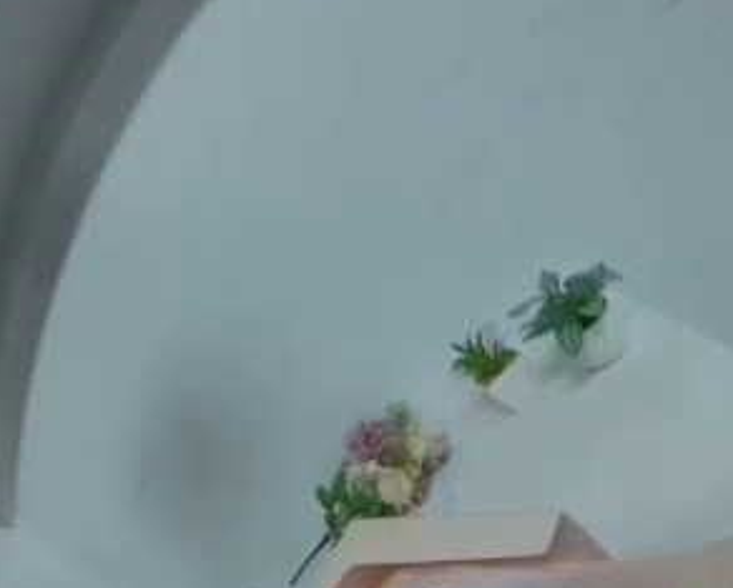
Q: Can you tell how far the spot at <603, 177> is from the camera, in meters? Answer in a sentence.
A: The camera is 0.378 m from the spot at <603, 177>.
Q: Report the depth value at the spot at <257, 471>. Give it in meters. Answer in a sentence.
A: It's about 0.505 m away.
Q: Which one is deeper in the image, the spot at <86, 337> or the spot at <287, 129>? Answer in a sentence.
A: The spot at <86, 337> is further away.
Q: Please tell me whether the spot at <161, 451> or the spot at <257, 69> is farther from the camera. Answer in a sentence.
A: The spot at <161, 451> is the more distant one.
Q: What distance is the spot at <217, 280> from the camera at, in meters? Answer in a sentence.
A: The camera is 0.464 m from the spot at <217, 280>.
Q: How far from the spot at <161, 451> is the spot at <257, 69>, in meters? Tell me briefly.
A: Roughly 0.544 m.
